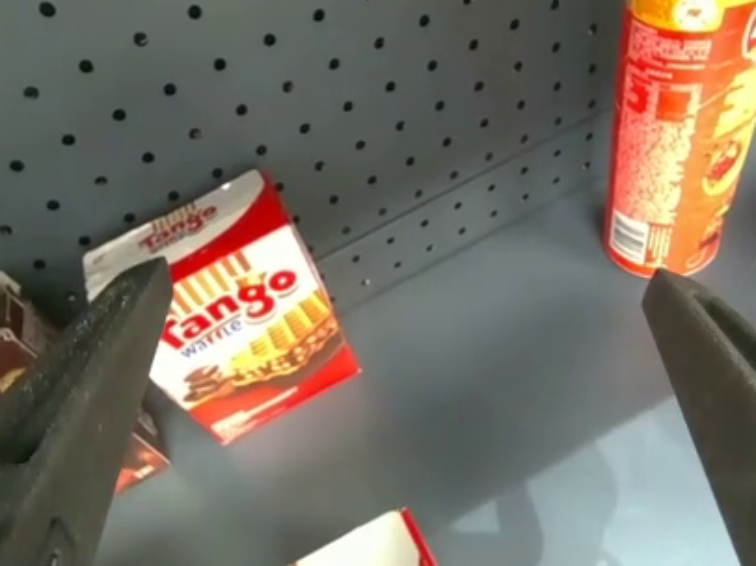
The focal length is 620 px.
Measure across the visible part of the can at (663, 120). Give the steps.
Physical size ~ 6.3 cm
Edge pixels: (615, 116), (752, 130)
Apparent size = sqrt((752 - 615)**2 + (130 - 116)**2) = 138 px
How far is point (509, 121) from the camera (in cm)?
36.3
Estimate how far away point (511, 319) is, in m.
0.383
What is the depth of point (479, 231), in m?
0.418
